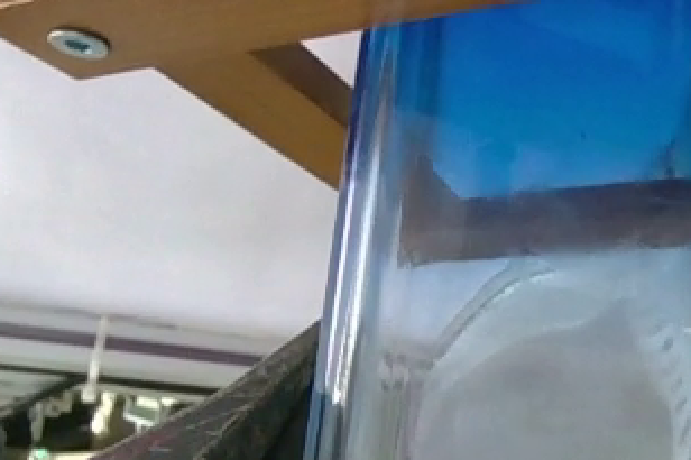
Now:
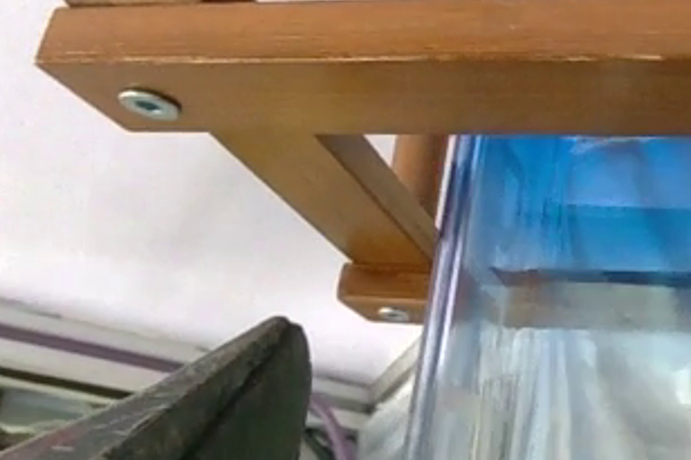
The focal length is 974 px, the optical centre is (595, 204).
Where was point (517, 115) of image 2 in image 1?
out of view
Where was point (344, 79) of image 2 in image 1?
out of view
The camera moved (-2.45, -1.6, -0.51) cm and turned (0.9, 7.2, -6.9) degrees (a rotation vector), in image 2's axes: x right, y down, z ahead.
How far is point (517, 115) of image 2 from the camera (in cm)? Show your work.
In image 1: out of view, so can't triangulate
Depth by eye ~ 11.9 cm
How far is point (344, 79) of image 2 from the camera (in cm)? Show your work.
In image 1: out of view, so can't triangulate
Depth by eye ~ 11.5 cm
